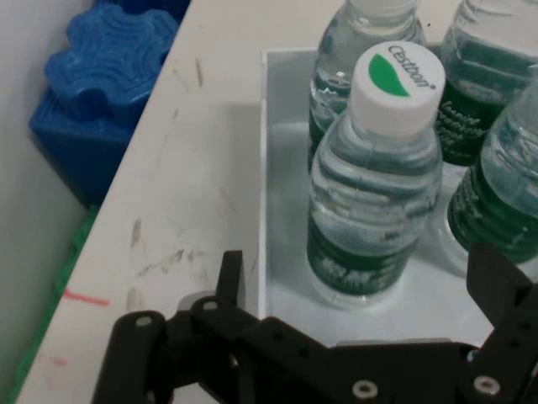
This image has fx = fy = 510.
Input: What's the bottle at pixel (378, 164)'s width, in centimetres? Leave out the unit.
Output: 5.5
